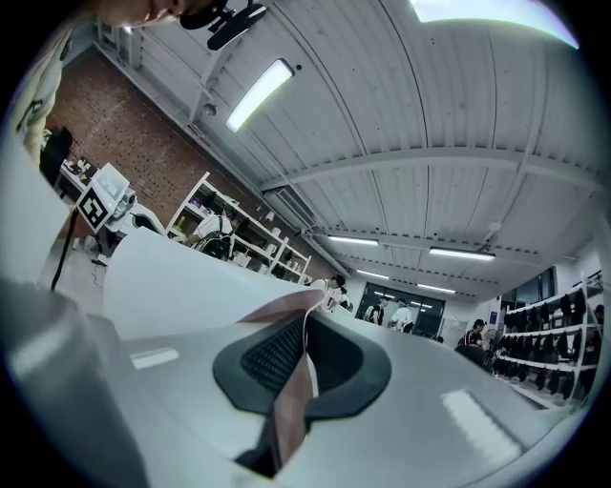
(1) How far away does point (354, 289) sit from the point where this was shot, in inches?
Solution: 210.9 inches
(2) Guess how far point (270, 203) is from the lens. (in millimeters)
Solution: 3331 millimeters
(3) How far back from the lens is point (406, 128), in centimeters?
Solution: 107.6 centimeters
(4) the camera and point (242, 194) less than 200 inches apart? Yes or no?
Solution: Yes
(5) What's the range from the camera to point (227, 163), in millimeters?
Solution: 2498 millimeters
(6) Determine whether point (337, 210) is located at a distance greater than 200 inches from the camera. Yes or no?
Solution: No
